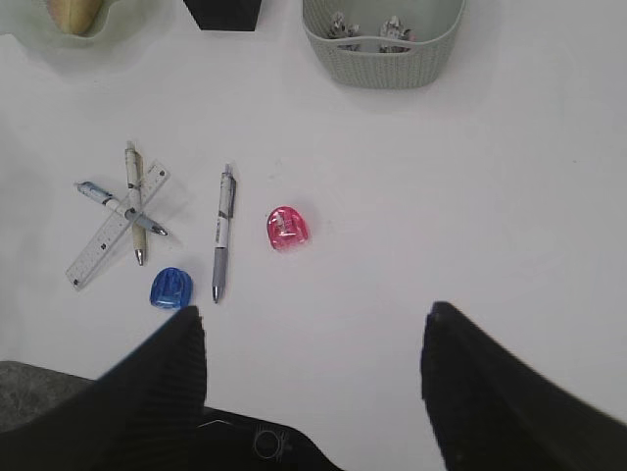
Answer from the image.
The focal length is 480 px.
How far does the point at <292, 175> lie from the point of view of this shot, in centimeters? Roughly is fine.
51

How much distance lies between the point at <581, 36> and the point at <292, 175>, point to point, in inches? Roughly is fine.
13

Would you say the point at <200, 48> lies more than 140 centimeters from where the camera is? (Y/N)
N

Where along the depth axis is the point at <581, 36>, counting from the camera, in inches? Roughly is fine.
20

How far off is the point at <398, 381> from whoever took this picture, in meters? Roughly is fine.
0.43

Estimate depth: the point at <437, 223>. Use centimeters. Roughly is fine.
46

